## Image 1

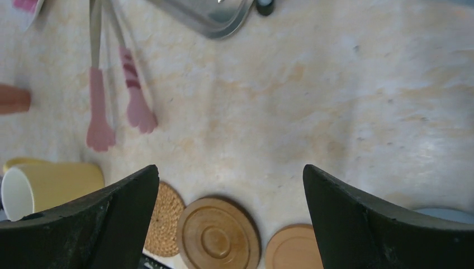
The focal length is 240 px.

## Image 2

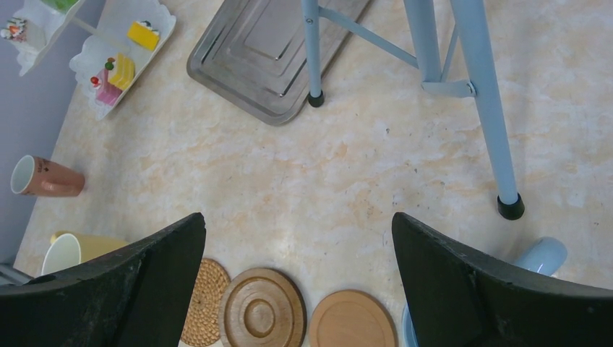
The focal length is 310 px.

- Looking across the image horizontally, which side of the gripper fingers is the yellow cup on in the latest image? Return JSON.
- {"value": "left"}
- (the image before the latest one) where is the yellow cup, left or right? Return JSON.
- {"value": "left"}
